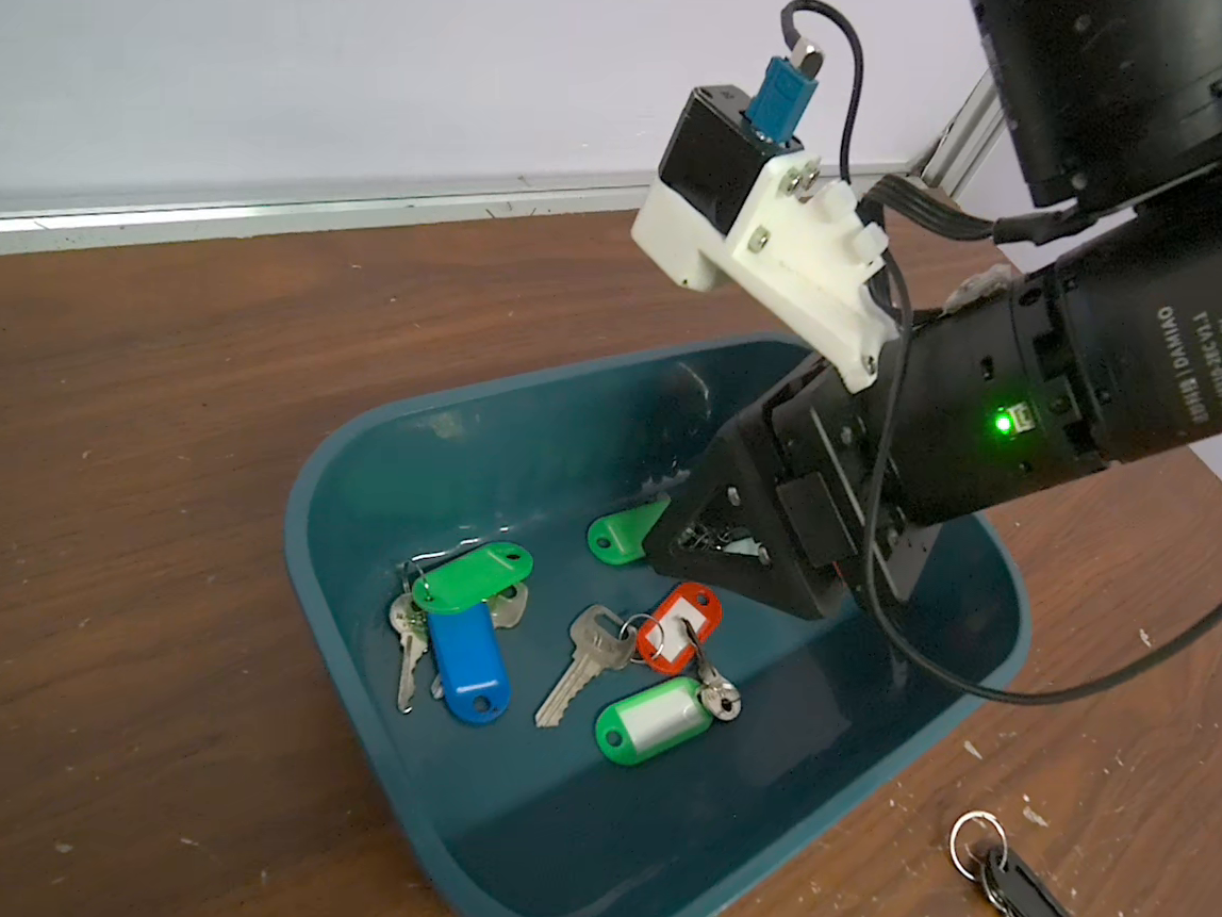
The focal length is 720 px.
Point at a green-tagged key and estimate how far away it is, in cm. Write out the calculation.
Position in the image: (496, 566)
Edges: (417, 605), (527, 552)
Size in the image = sqrt((527 - 417)^2 + (605 - 552)^2) = 122 px
Real size ≈ 4.7 cm
Distance from the camera = focal length * real size / size in the image = 720 * 4.7 / 122 = 27.7 cm
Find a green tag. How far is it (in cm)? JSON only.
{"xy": [617, 535], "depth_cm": 30.6}
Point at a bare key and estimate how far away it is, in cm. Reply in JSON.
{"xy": [603, 650], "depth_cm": 27.9}
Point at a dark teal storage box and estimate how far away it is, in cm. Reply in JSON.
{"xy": [581, 858], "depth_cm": 23.8}
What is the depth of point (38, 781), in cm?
19.9
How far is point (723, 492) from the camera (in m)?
0.24
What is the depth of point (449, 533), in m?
0.28
